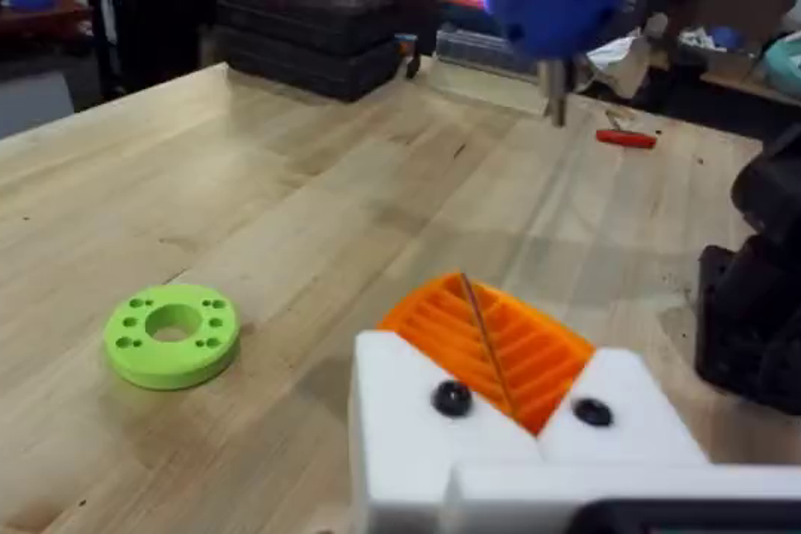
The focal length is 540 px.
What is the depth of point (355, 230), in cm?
51.8
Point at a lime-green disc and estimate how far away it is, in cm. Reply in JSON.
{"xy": [172, 328], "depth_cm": 39.3}
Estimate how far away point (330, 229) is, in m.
0.516
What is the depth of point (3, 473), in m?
0.297
